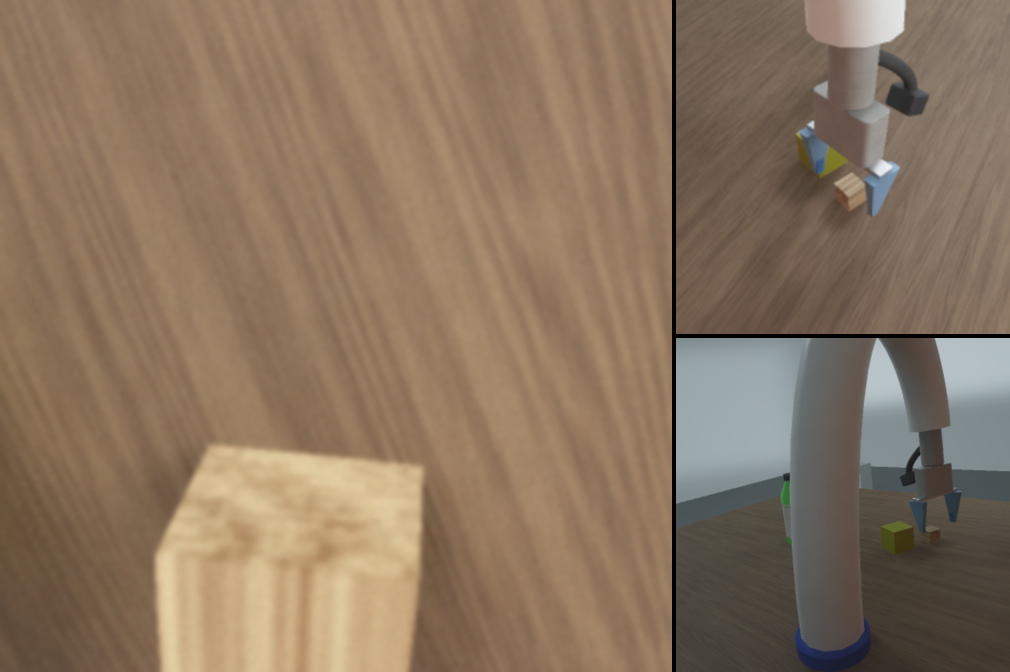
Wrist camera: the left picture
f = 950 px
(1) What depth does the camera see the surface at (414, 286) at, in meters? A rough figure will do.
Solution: Estimated at 0.11 meters.
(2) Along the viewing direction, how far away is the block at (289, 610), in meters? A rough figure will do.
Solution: About 0.09 meters.
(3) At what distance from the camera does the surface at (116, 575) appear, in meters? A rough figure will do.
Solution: Approximately 0.13 meters.
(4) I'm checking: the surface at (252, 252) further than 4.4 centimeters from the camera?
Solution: Yes
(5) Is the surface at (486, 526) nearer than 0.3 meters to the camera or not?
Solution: Yes
